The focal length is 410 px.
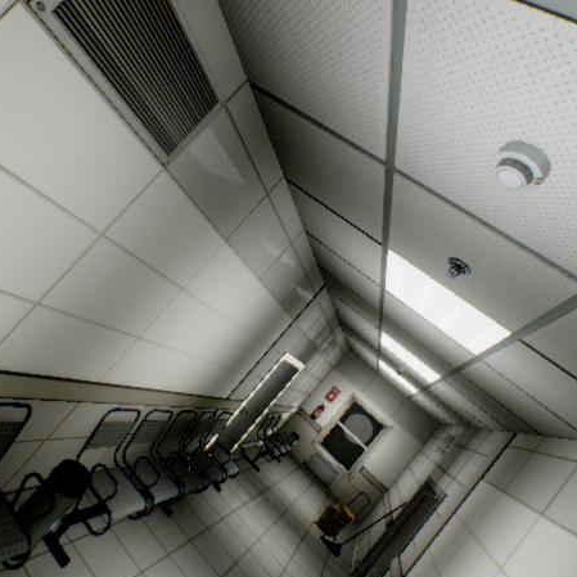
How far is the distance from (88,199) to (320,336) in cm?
622

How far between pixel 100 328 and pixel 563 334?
272 cm

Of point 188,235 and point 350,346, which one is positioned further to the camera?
point 350,346

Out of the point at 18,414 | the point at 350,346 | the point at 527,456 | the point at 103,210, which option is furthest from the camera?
the point at 350,346

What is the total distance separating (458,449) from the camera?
23.0ft

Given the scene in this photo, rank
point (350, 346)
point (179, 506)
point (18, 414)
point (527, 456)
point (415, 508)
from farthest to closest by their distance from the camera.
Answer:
point (350, 346), point (179, 506), point (415, 508), point (527, 456), point (18, 414)

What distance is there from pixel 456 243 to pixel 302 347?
5.39 m

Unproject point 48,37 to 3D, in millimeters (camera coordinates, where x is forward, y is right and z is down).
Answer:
(1465, -870, -906)

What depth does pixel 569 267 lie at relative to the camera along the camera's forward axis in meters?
1.66

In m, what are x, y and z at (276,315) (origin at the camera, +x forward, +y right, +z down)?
(5.23, -0.15, 0.34)

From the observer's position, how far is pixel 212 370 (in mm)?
4718

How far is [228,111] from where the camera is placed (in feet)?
7.79

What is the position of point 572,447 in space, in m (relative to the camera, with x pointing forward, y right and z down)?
(3.46, 2.35, 1.32)

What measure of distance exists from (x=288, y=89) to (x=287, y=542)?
21.4 ft

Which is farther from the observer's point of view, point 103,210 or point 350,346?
point 350,346

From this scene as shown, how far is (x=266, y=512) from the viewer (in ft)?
22.2

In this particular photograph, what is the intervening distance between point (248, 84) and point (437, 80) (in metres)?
1.35

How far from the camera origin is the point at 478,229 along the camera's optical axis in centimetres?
189

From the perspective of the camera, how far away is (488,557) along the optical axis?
336cm

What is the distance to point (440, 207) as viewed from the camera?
1.97 meters

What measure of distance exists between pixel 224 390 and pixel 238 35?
4.38m

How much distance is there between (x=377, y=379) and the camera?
11.3 metres
